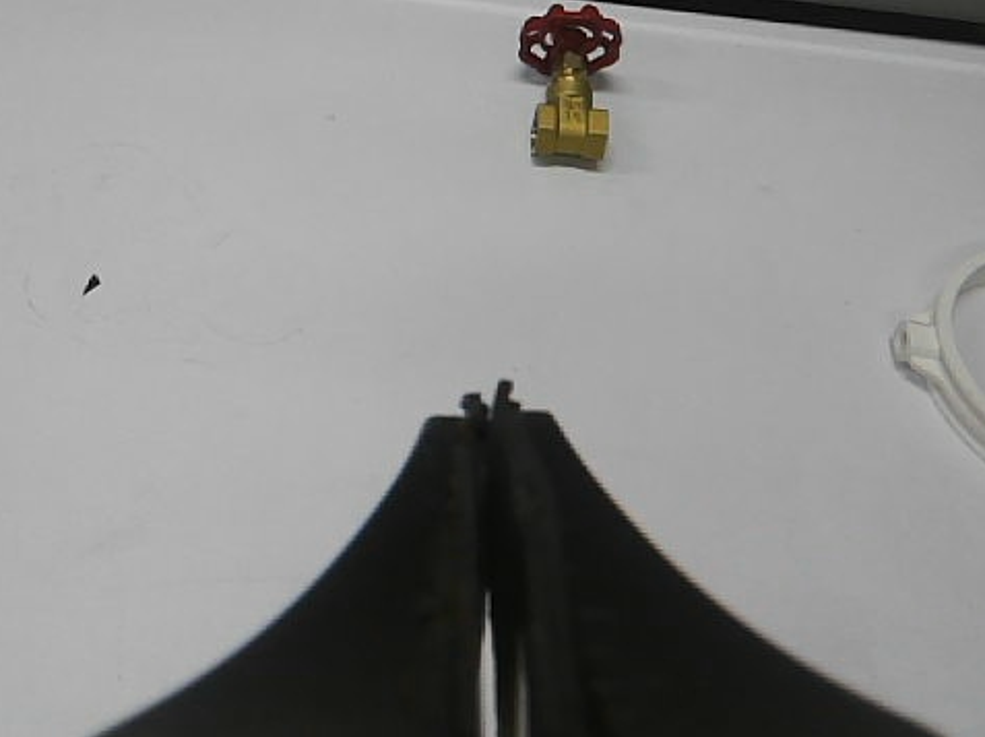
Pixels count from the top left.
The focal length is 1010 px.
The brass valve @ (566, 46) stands 38 mm high.
